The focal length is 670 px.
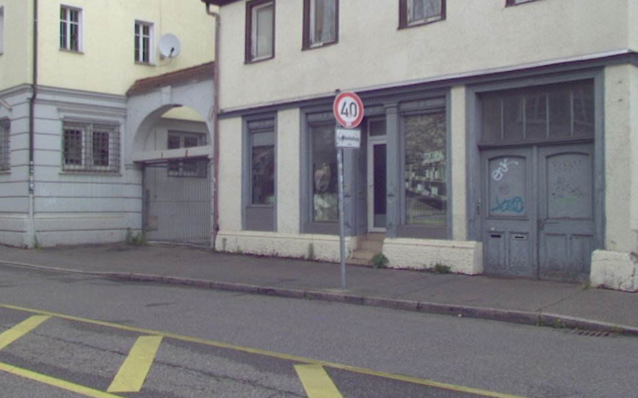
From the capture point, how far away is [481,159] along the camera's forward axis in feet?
42.2

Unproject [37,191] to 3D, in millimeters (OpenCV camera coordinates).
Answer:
(-8056, -192, 18453)

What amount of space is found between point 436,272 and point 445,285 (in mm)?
1325

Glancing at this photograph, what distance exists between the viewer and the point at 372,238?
14874 mm

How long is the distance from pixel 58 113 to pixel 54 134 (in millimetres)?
611

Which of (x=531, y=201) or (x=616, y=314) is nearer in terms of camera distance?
(x=616, y=314)

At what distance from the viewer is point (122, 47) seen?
66.7ft

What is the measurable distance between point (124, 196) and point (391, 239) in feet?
33.1

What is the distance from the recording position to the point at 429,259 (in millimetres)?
13196

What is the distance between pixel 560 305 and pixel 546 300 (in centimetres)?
36

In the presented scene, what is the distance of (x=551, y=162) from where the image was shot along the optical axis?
12080 mm

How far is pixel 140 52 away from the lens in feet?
68.9

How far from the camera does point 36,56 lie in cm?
1819

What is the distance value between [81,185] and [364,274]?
1033 centimetres

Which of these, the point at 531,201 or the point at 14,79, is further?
the point at 14,79

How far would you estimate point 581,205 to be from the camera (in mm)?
11762

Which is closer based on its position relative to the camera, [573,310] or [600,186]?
[573,310]

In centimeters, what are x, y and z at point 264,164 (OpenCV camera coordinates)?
(-136, -83, 1655)

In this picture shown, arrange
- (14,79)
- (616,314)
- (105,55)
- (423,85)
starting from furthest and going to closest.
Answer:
(105,55), (14,79), (423,85), (616,314)

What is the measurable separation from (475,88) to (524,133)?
7.74ft

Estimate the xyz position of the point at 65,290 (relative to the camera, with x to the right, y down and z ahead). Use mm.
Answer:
(-4287, 1515, 10989)

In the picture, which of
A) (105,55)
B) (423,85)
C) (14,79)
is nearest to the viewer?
(423,85)

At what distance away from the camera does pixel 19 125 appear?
18.4 metres
